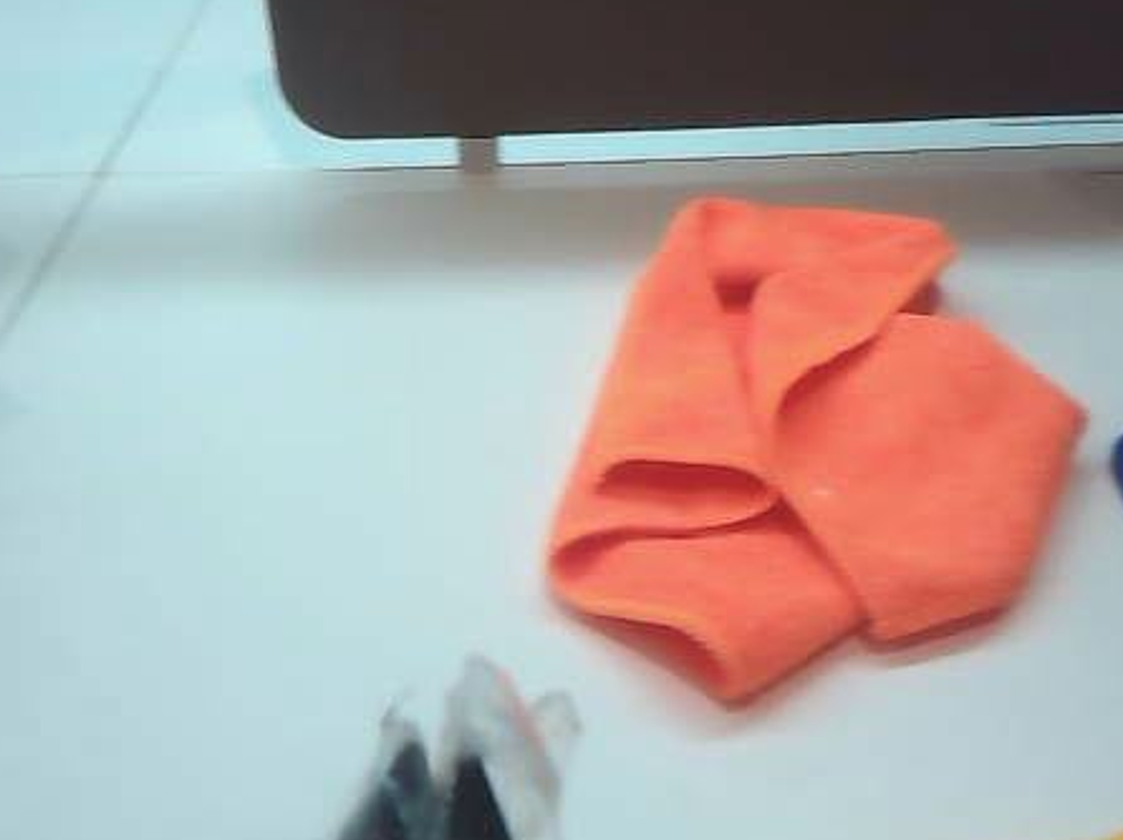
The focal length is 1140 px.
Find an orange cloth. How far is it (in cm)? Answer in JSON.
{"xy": [818, 460], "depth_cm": 36.6}
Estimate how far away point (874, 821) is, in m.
0.269
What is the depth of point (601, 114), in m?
0.605
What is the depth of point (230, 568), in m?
0.344
